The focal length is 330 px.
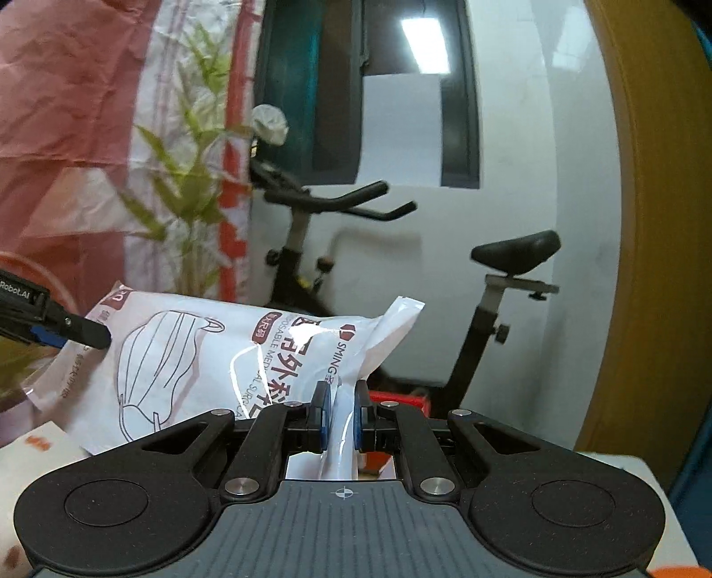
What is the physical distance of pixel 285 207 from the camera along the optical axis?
123.4 centimetres

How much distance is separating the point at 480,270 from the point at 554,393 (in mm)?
477

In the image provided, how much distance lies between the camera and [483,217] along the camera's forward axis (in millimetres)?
1013

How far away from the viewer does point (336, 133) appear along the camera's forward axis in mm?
1317

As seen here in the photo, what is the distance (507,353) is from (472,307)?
0.214 meters

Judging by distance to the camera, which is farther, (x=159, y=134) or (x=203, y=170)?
(x=203, y=170)

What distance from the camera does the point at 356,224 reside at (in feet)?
3.885

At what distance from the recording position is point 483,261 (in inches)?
30.97

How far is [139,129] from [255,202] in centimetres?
76.1

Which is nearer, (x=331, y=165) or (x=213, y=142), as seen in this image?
(x=213, y=142)

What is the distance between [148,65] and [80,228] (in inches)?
14.65

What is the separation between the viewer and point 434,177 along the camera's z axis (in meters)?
1.166

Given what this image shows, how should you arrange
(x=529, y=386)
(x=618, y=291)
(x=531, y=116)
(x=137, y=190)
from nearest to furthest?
1. (x=618, y=291)
2. (x=137, y=190)
3. (x=531, y=116)
4. (x=529, y=386)

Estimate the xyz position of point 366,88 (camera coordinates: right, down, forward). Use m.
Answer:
(0.118, -0.956, 1.196)

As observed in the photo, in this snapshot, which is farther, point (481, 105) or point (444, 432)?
point (481, 105)

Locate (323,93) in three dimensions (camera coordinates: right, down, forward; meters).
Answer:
(-0.076, -1.015, 1.312)

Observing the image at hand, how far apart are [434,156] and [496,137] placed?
0.914 feet

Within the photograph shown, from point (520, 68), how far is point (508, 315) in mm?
923

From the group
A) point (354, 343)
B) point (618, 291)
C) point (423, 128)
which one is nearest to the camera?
point (354, 343)

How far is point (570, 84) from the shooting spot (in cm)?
60.5

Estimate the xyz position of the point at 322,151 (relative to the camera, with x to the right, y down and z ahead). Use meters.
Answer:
(-0.076, -0.708, 1.361)

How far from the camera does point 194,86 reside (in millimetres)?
595

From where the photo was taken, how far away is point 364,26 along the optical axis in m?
1.126
